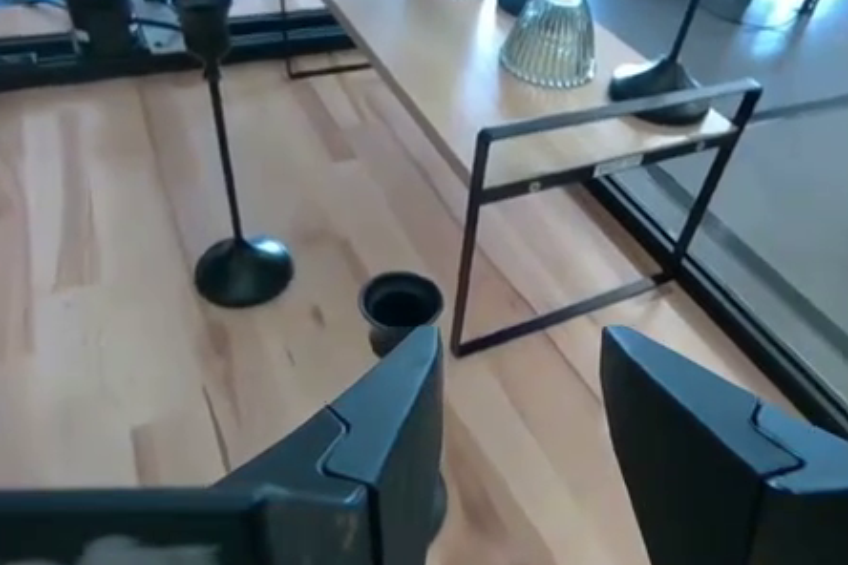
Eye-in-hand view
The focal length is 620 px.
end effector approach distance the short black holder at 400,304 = 132 millimeters.
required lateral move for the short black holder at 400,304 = Left.
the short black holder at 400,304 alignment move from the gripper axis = 41 millimeters left, 51 millimeters down.
